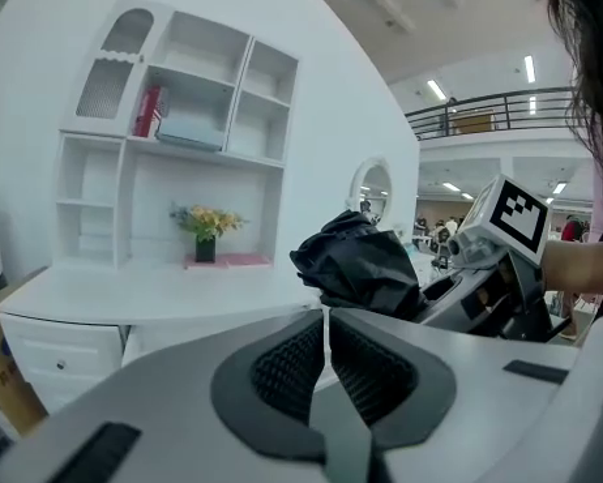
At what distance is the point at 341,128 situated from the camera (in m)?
1.334

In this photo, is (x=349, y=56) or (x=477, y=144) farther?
(x=477, y=144)

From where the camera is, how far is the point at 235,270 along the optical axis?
0.917 metres

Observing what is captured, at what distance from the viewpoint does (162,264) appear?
828mm

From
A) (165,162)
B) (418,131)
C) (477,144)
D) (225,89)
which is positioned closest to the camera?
(225,89)

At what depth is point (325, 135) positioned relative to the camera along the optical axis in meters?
1.273

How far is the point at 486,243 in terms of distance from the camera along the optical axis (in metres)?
0.140

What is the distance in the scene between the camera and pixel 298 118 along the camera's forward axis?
1.131 metres

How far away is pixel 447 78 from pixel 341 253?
6107mm

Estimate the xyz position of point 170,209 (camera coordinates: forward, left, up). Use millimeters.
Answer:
(854, 628, 138)

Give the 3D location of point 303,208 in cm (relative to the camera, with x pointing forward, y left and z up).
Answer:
(131.6, -1.2, 22.5)

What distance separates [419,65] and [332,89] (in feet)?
14.025

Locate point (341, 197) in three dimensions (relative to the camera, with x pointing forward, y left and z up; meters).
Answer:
(1.486, -0.310, 0.341)

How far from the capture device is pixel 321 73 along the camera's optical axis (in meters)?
1.134

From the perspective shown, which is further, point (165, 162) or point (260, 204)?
point (260, 204)

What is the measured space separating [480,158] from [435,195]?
2.871 m

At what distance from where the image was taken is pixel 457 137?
9.366 ft

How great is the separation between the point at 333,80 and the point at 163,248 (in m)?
1.604

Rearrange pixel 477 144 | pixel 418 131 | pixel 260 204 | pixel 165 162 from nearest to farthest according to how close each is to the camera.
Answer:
1. pixel 165 162
2. pixel 260 204
3. pixel 477 144
4. pixel 418 131

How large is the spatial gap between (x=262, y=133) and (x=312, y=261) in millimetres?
1116

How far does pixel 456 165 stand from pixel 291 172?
14.146 feet

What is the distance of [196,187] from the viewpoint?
3.134 feet

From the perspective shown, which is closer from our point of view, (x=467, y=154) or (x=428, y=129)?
(x=467, y=154)
